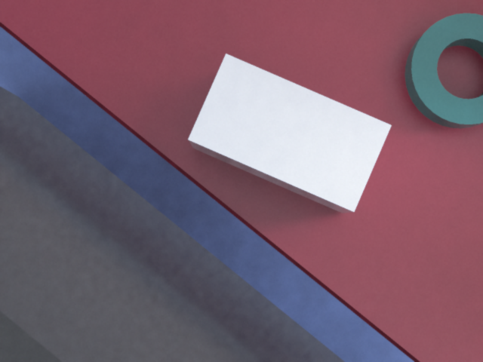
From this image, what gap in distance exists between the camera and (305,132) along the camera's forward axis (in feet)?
1.426

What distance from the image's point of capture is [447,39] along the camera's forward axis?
1.534ft

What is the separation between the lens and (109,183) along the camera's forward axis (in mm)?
963

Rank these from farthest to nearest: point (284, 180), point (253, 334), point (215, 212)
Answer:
point (215, 212) > point (253, 334) > point (284, 180)

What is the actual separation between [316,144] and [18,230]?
0.157 m

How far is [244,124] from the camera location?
0.435 meters

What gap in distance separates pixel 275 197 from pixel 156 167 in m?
0.718

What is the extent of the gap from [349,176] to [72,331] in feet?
0.670

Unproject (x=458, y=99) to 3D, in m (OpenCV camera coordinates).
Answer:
(0.113, -0.042, 0.466)

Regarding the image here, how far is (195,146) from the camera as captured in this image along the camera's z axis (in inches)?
18.18

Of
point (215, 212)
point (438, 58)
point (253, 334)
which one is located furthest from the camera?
point (215, 212)

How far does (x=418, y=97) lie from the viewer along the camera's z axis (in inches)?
18.46

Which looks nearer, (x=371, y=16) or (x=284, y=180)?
(x=284, y=180)

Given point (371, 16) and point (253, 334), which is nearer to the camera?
point (371, 16)

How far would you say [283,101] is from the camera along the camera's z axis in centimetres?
43.5

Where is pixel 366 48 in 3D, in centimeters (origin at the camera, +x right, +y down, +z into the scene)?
(6.8, -7.2, 48.7)

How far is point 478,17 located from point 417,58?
0.038m

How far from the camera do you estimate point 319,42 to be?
0.487 m

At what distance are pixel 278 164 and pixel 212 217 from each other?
2.478ft

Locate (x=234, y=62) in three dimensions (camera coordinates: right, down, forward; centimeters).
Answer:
(-0.4, -5.8, 43.6)

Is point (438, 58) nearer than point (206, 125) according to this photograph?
No

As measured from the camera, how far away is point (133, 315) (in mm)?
358

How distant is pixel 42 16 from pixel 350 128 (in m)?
0.182
